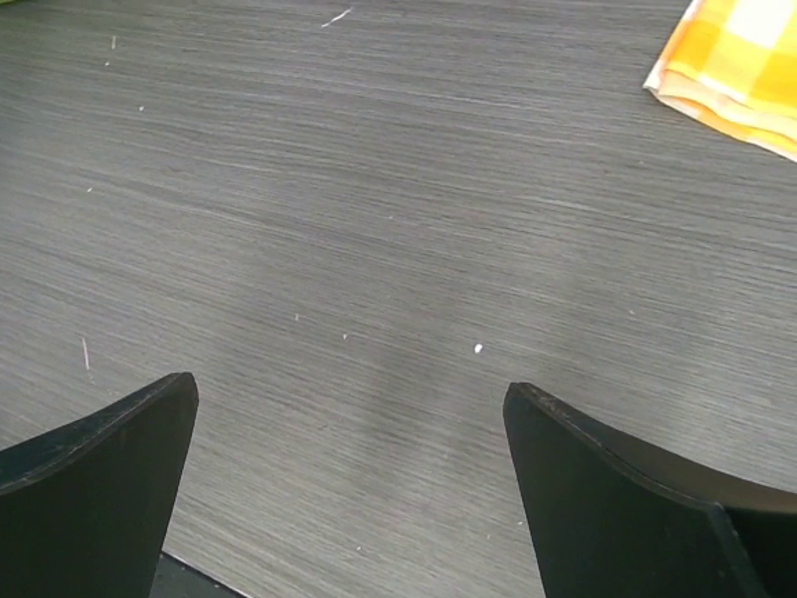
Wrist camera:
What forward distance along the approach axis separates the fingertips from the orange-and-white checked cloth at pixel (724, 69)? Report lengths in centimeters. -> 19.7 cm forward.
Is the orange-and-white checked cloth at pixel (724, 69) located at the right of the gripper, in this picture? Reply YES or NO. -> YES
